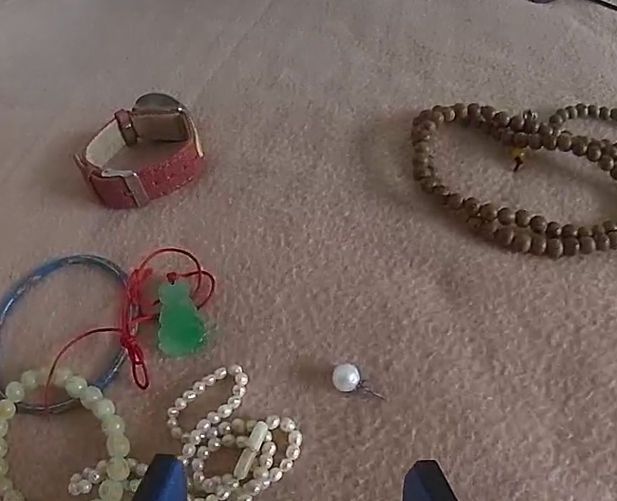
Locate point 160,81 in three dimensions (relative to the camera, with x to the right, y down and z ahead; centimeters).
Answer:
(-8.5, -10.2, 29.4)

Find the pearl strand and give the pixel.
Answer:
(237, 453)

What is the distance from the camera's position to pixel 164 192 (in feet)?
0.741

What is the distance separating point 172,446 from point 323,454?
4.8cm

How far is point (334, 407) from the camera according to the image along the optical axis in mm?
155

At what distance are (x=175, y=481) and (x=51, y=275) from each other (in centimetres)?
13.8

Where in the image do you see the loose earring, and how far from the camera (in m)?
[347, 377], 0.157 m

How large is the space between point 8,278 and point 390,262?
0.542ft

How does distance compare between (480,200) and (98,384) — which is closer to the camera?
(98,384)

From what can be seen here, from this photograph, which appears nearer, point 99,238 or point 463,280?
point 463,280

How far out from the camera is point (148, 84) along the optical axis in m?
0.295

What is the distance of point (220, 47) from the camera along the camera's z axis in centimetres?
31.1

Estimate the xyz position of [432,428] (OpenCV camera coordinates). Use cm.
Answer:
(3.7, 5.2, 14.7)

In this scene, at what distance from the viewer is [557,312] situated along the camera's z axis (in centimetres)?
16.5

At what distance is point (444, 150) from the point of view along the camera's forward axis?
22.1cm

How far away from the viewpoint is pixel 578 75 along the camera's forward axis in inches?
9.97

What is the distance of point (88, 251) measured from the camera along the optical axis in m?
0.212

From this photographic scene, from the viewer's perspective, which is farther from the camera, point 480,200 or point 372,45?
point 372,45

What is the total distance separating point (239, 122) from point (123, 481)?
174mm
